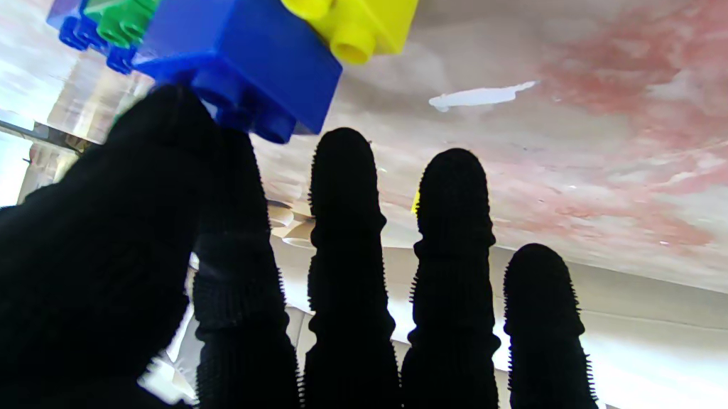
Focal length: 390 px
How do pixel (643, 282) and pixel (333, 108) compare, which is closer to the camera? Pixel (333, 108).
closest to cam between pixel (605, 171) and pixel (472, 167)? Pixel (472, 167).
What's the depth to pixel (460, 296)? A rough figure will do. 11 cm.
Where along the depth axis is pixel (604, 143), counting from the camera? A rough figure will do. 15 cm.
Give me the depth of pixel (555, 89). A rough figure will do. 13 cm.
